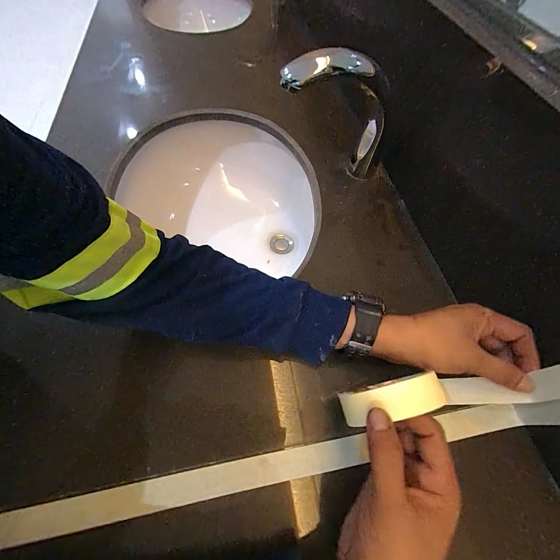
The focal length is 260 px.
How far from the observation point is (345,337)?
0.862 feet

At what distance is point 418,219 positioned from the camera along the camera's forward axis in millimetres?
486

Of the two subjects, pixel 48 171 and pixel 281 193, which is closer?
pixel 48 171

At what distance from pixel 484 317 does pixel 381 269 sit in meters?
0.303

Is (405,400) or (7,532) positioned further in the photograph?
(7,532)

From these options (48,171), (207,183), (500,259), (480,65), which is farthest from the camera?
(207,183)

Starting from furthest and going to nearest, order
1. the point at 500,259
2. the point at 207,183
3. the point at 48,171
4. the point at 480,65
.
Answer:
the point at 207,183, the point at 500,259, the point at 480,65, the point at 48,171

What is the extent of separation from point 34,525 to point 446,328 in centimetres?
40.2

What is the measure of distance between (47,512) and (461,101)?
0.618m

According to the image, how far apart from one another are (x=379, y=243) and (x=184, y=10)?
1.116m

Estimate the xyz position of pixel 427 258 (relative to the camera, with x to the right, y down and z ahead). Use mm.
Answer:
(279, -42, 499)

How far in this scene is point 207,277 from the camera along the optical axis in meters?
0.257

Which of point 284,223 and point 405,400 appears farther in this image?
point 284,223

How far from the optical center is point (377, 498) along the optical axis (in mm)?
173

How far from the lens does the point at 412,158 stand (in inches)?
16.62

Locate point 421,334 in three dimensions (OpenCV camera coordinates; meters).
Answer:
(0.133, 0.052, 0.248)

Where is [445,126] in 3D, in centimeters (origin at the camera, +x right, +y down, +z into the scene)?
(23.0, -21.4, 36.8)

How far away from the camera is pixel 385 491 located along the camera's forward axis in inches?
6.80

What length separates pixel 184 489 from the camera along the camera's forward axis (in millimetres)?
243

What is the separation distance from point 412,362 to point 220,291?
0.649 feet

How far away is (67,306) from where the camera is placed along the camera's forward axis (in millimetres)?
234

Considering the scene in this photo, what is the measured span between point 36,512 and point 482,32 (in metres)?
0.621

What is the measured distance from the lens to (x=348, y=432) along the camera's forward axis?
0.886 feet
